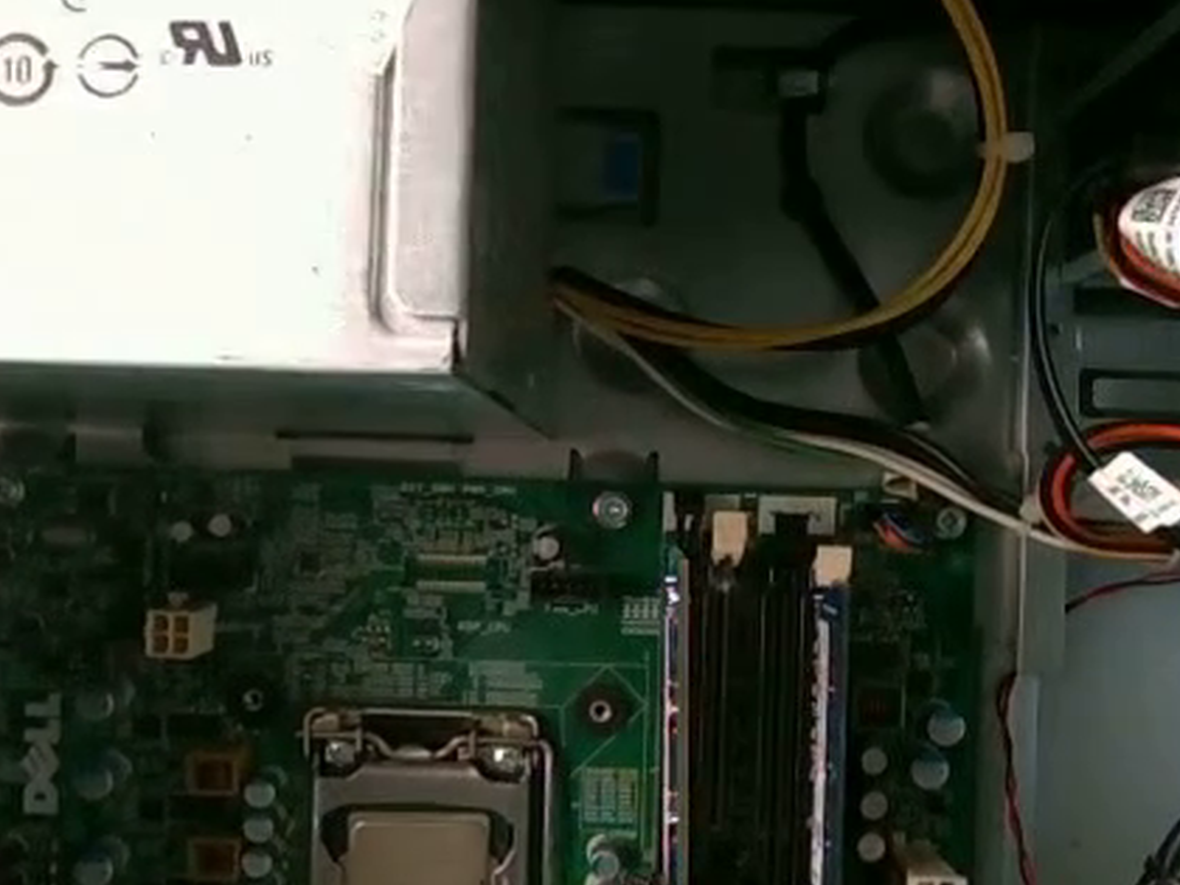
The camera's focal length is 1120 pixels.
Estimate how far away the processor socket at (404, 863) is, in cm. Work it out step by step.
True span: about 4.7 cm
Opposite edges: (313, 863), (538, 863)
Apparent span = 538 - 313 = 225 px
Distance = focal length * true span / apparent span = 1120 * 4.7 / 225 = 23.4 cm
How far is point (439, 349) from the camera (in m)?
0.099
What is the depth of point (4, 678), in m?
0.241
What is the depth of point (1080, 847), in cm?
25.3
